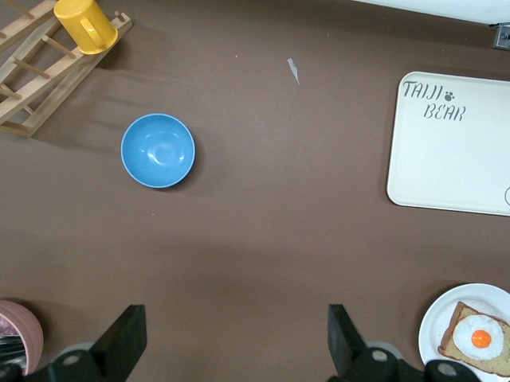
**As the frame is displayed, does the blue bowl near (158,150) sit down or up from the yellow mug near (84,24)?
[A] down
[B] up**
A

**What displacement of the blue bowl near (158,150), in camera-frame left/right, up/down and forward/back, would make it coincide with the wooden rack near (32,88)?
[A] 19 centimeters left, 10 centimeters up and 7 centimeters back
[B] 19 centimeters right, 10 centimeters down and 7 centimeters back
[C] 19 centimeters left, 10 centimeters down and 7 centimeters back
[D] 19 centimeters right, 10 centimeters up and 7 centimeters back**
A

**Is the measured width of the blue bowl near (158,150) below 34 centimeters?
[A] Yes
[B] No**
A

